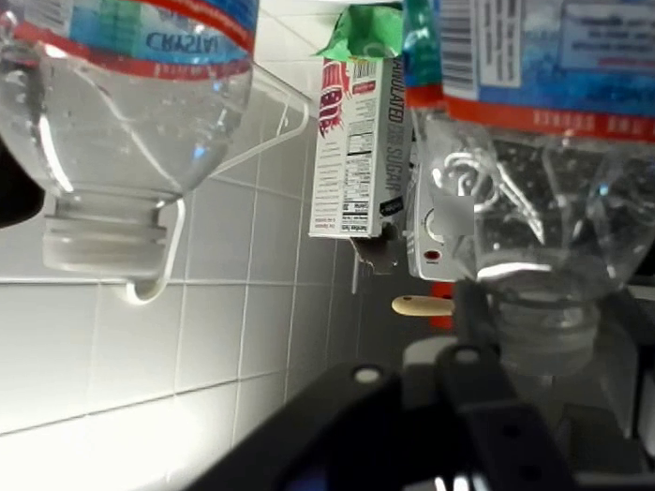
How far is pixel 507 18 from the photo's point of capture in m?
0.122

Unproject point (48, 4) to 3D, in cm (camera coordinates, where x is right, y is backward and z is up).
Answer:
(-5.9, -15.5, 5.2)

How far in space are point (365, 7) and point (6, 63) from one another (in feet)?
1.199

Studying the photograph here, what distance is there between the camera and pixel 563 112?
12.3 cm

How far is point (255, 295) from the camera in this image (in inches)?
32.94

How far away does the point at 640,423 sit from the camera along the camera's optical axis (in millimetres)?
130

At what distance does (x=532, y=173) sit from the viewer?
0.131 meters

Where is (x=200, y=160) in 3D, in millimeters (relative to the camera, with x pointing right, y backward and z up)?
(-32, -182, 22)

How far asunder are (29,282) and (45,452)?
139mm

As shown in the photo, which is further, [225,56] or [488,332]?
[225,56]

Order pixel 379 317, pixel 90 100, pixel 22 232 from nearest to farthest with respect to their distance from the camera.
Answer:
pixel 90 100, pixel 22 232, pixel 379 317

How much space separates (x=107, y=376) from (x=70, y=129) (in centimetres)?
51.5

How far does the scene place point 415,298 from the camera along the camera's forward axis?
30.74 inches

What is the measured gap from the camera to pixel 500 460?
3.48 inches

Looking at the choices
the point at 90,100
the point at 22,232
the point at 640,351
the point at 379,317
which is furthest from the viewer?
the point at 379,317

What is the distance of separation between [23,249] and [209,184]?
22.7cm

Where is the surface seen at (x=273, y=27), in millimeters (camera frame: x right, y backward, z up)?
(-44, -585, 183)

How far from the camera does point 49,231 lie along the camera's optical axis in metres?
0.175

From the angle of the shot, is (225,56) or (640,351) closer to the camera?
(640,351)

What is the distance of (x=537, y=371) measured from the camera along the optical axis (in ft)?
0.490

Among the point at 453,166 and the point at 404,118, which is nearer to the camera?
the point at 453,166

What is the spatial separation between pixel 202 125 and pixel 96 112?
2.5 cm

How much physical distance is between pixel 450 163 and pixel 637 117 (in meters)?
0.038
